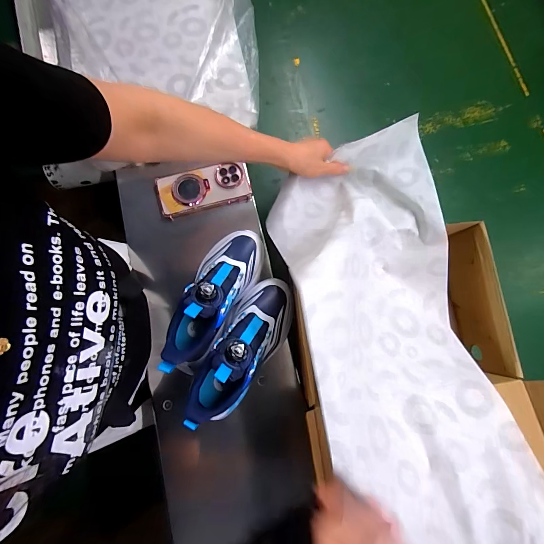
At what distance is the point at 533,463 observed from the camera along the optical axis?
386 millimetres

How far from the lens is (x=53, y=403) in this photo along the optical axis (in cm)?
22.6

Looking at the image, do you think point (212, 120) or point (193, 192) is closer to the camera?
point (212, 120)

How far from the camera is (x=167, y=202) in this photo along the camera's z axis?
21.72 inches

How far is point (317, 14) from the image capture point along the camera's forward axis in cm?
71.0

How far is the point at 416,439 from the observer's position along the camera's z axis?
1.304ft

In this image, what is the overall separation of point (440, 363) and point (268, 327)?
253 millimetres

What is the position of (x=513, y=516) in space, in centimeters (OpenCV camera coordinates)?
(28.1, 28.5, 36.3)

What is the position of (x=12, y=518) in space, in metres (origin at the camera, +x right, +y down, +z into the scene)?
(-0.166, 0.157, 0.199)

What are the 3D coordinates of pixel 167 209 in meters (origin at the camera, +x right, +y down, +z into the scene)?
(-0.184, -0.109, 0.548)

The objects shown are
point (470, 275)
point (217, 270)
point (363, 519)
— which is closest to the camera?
point (363, 519)

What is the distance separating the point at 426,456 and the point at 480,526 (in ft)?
0.295

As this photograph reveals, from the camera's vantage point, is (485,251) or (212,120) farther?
(485,251)

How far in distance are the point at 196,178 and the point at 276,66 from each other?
32.3 cm

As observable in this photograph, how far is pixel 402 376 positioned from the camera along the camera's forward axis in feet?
1.407

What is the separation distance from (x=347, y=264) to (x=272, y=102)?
436 mm

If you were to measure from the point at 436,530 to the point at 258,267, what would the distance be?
40.8 centimetres

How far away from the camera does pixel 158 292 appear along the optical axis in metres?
0.576

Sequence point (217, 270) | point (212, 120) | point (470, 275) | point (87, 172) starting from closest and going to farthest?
point (212, 120), point (217, 270), point (470, 275), point (87, 172)

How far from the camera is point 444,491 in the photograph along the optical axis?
38.0 cm

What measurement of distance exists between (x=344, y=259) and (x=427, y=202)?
6.61 inches

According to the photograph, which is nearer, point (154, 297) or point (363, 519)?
point (363, 519)

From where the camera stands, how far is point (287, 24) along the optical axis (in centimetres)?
68.6
